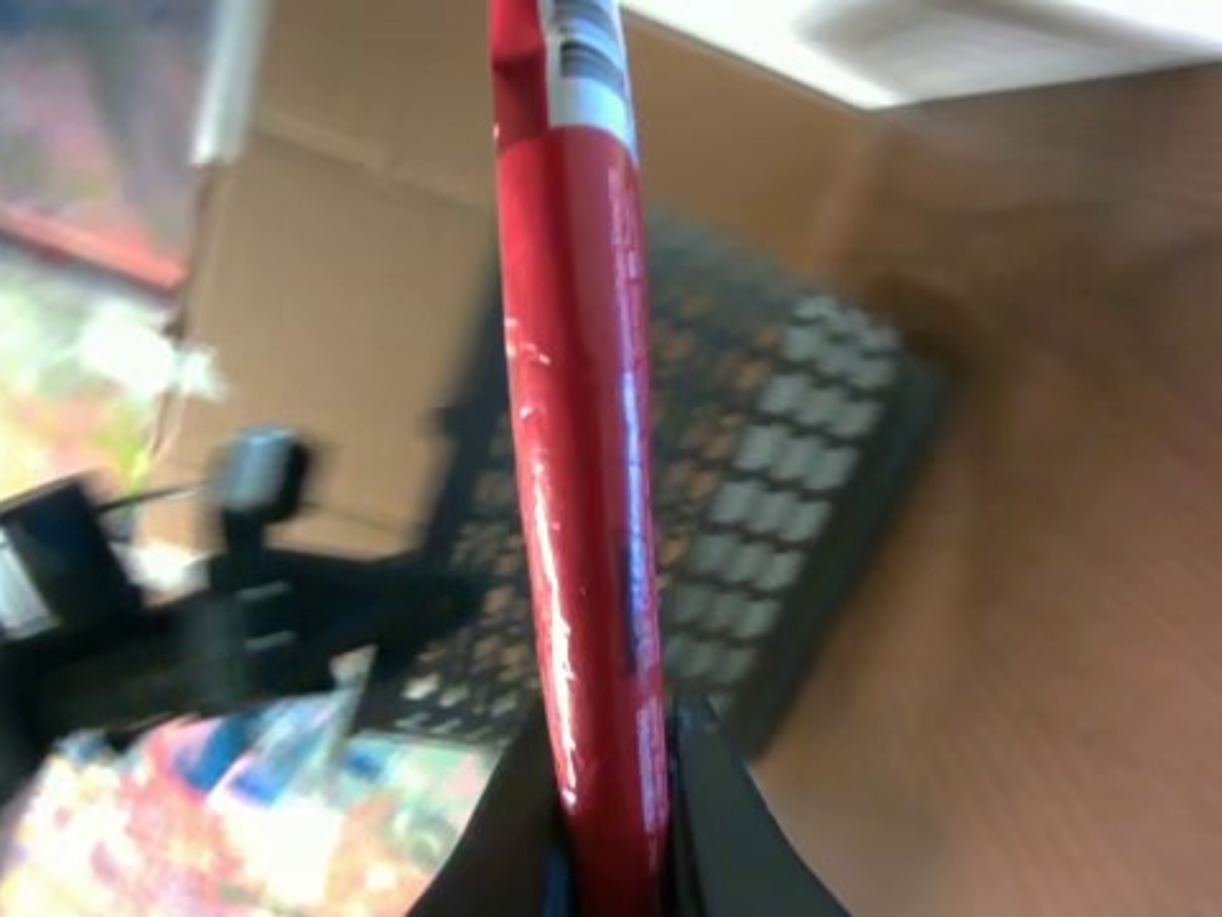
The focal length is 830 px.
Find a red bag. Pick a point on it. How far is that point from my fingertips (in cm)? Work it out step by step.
Where the fingertips would meet: pixel (599, 758), depth ≈ 9.5 cm
Red bag: pixel (566, 128), depth ≈ 6.7 cm
Forward = object depth - fingertip depth = 6.7 - 9.5 = -2.8 cm
Right of the fingertips ≈ -0.3 cm
Down from the fingertips ≈ -6.1 cm
Total distance = √(forward² + right² + down²) = √((-2.8)² + (-0.3)² + (-6.1)²) = 6.7 cm
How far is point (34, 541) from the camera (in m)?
0.371
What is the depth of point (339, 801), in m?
1.143
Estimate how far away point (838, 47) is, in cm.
66.0
